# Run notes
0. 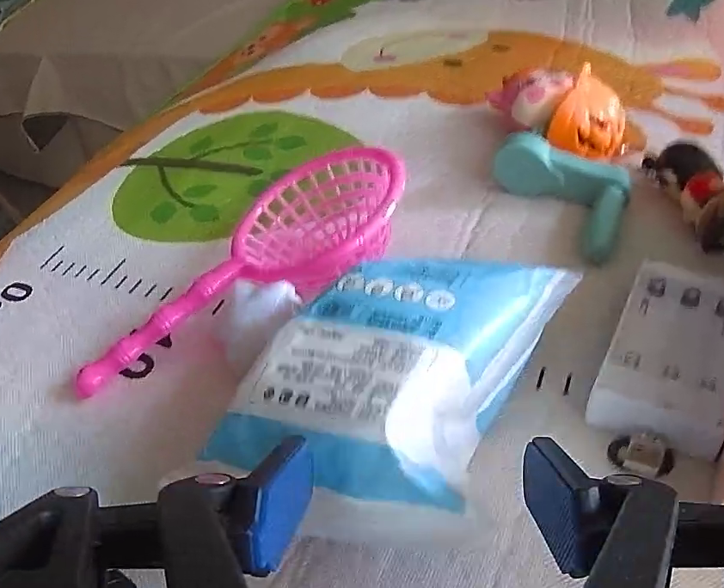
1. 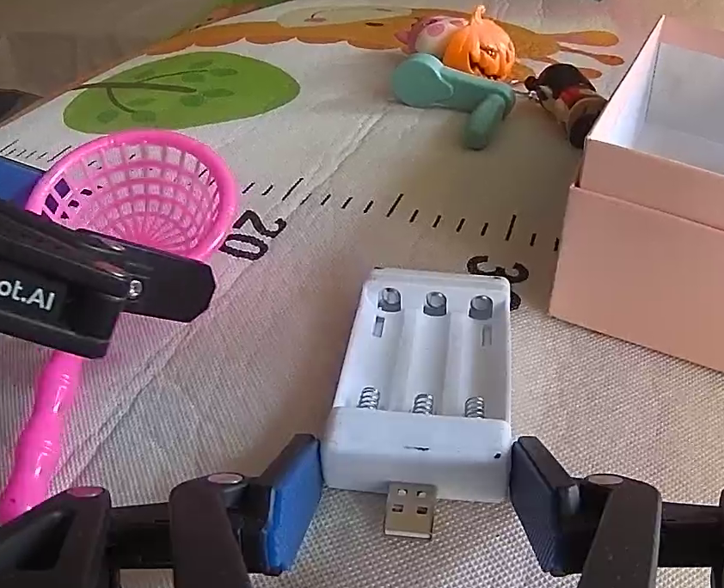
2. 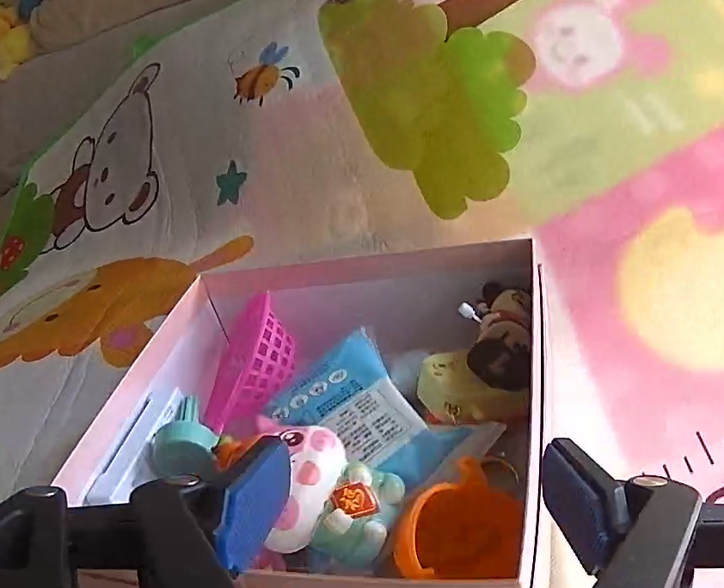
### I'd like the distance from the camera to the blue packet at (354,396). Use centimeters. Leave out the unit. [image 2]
27.2

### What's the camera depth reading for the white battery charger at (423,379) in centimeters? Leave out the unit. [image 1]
15.4

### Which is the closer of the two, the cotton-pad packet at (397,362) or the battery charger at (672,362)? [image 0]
cotton-pad packet

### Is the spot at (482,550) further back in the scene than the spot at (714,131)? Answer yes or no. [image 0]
no

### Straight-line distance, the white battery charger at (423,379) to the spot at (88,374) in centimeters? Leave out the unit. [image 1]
11.7

